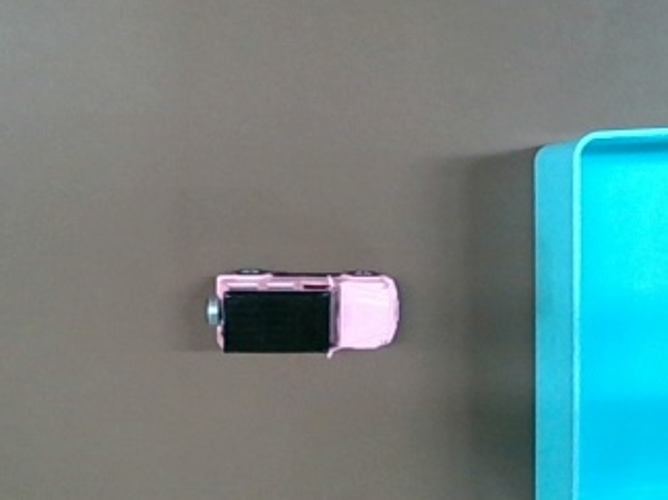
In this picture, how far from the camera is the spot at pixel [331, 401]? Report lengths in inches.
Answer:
23.2 inches.
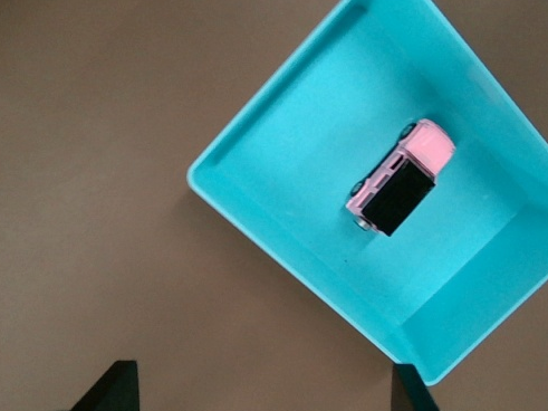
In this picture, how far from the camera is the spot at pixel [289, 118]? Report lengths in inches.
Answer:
17.7 inches.
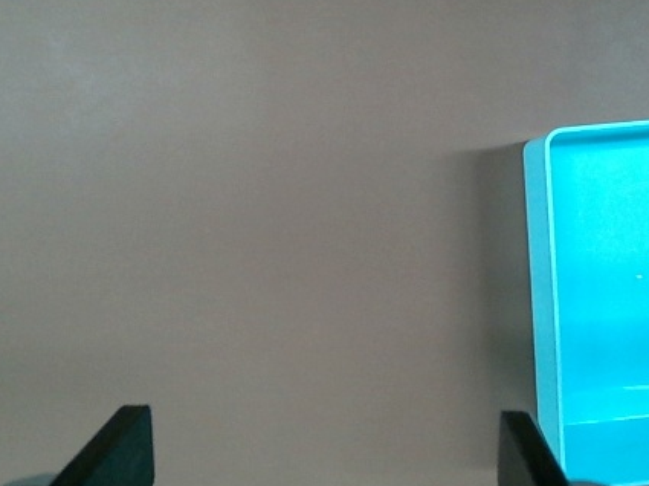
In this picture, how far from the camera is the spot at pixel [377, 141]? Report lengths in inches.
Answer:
22.6 inches.
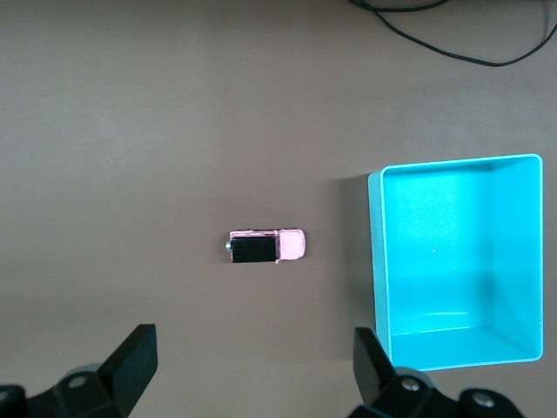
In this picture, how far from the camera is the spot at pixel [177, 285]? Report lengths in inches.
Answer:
23.5 inches.
